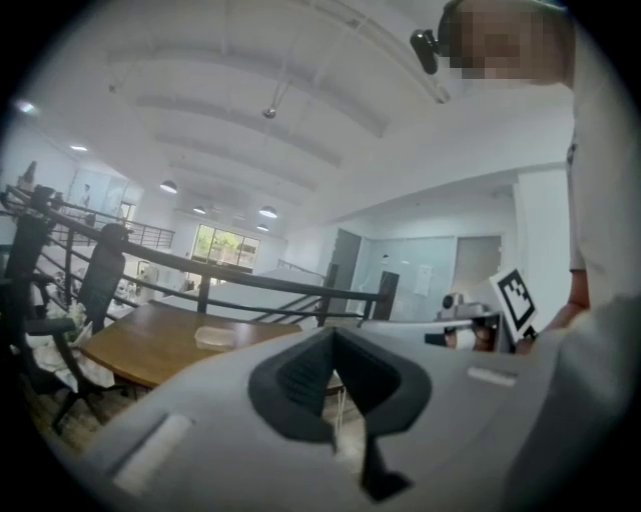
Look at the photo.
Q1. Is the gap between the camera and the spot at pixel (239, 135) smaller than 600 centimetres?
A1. Yes

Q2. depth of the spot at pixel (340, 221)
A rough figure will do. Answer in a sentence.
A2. By my estimate, the spot at pixel (340, 221) is 361 centimetres from the camera.

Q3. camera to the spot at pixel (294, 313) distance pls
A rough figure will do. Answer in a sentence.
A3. Looking through the camera, the spot at pixel (294, 313) is about 133 centimetres away.

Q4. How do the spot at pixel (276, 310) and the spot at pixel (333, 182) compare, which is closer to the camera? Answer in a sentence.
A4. Comparing how far the spot at pixel (276, 310) and the spot at pixel (333, 182) are from the camera, the nearer is the spot at pixel (276, 310).

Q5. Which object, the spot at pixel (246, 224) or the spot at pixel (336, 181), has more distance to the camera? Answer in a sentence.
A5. Between the spot at pixel (246, 224) and the spot at pixel (336, 181), the greater distance from the camera belongs to the spot at pixel (246, 224).

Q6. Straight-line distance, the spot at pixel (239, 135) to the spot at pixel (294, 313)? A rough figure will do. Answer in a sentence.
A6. The direct distance between the spot at pixel (239, 135) and the spot at pixel (294, 313) works out to 469 centimetres.

